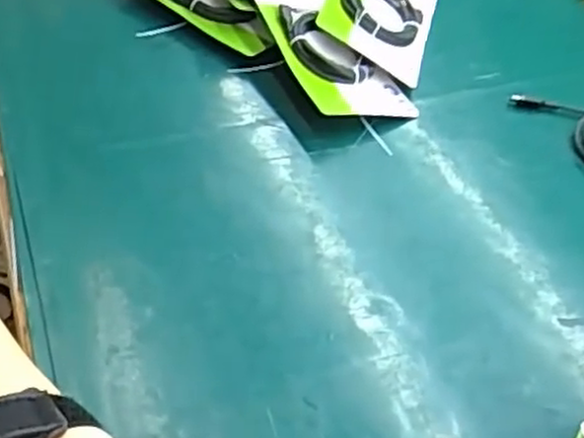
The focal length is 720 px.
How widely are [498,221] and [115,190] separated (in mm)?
277

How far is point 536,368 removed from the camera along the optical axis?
45.9 centimetres

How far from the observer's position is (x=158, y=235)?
49.2cm

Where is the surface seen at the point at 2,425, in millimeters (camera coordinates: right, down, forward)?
(-113, 81, 266)

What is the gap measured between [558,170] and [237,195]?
0.855 ft

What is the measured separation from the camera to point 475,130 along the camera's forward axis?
2.024 feet

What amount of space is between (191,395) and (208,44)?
0.35 m

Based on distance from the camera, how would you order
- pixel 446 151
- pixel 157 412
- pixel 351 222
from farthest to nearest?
pixel 446 151 > pixel 351 222 > pixel 157 412

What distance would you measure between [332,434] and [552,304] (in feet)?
0.60

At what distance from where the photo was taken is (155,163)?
54.0 cm

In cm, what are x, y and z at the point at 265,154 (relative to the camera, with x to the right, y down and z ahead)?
(-2.1, -4.9, 55.9)

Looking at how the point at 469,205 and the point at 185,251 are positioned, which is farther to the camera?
the point at 469,205

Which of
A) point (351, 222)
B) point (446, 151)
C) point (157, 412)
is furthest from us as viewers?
point (446, 151)

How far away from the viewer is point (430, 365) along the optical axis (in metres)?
0.45

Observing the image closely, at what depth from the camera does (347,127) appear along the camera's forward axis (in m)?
0.60

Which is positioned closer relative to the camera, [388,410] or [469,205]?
[388,410]

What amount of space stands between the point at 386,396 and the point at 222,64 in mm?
341

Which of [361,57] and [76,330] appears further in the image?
[361,57]

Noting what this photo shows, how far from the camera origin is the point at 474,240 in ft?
1.72

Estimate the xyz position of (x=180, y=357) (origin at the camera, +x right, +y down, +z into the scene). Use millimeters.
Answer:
(-69, 85, 431)

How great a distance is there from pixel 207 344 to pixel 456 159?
0.26 metres

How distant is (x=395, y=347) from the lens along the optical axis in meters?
0.45

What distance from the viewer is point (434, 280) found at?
0.49 metres
